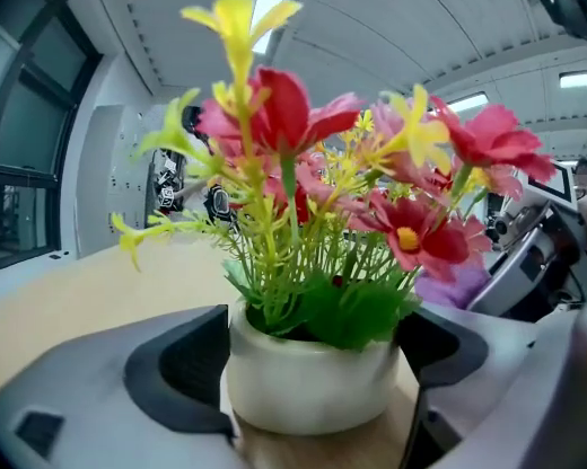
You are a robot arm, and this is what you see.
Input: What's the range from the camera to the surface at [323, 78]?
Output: 197.3 cm.
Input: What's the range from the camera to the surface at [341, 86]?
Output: 208.5 cm.
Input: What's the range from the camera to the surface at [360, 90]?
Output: 209.9 cm.
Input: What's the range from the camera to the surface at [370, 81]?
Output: 184.1 cm.
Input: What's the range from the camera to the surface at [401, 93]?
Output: 187.1 cm.
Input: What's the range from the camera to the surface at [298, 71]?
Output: 188.1 cm.
